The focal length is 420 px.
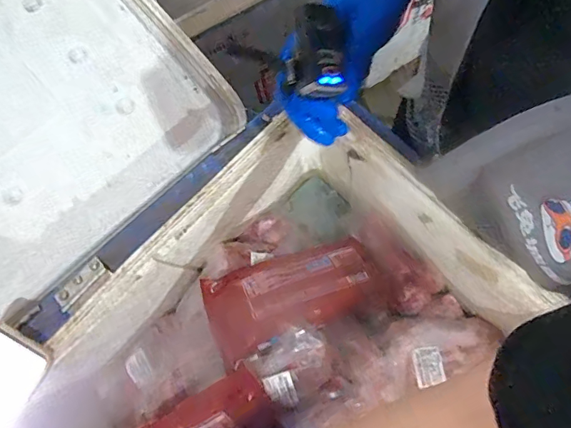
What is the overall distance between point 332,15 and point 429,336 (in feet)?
1.72

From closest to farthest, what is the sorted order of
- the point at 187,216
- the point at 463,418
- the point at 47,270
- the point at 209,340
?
the point at 463,418 → the point at 187,216 → the point at 47,270 → the point at 209,340

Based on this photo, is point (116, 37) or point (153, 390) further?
point (153, 390)

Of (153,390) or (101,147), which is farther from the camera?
(153,390)

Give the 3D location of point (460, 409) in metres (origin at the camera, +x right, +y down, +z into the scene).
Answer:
(0.143, 0.157, 0.358)

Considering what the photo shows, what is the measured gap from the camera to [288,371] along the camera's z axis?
0.59 metres

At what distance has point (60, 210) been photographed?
0.59m

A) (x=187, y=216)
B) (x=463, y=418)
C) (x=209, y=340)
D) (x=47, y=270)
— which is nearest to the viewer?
(x=463, y=418)

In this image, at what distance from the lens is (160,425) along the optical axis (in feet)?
1.99

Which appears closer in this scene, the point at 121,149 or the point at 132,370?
the point at 121,149

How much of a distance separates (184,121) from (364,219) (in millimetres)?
326

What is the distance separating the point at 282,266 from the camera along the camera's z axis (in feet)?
2.15

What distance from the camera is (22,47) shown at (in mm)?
590

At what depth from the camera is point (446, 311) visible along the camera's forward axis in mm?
687

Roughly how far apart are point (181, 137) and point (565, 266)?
49.9 centimetres

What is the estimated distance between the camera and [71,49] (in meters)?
0.59

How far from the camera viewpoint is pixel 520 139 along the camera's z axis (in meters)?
0.23

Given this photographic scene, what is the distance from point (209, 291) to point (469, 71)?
1.587ft

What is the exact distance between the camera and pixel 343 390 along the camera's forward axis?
63.0cm

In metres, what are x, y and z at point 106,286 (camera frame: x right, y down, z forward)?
(-0.205, 0.080, 0.509)

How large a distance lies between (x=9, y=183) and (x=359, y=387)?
0.56m

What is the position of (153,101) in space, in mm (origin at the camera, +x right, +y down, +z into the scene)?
(-187, -162, 599)

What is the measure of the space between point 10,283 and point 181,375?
0.862 ft
